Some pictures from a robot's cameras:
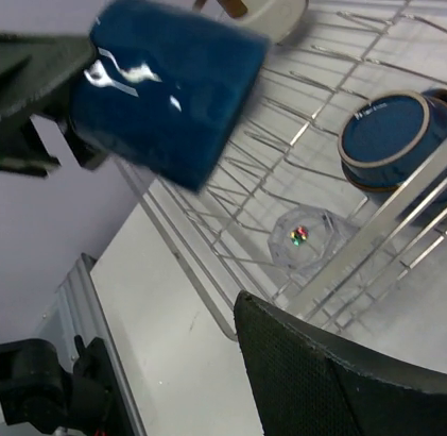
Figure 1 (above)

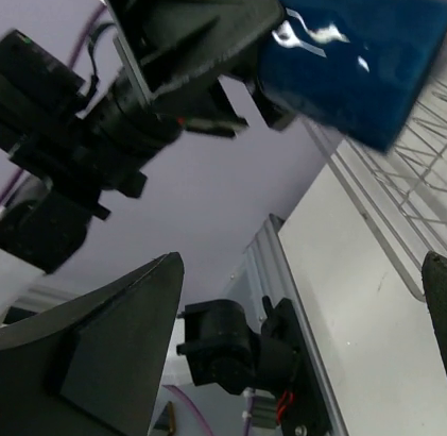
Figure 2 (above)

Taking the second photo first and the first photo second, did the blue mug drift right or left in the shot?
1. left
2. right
1.
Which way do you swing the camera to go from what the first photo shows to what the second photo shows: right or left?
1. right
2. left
2.
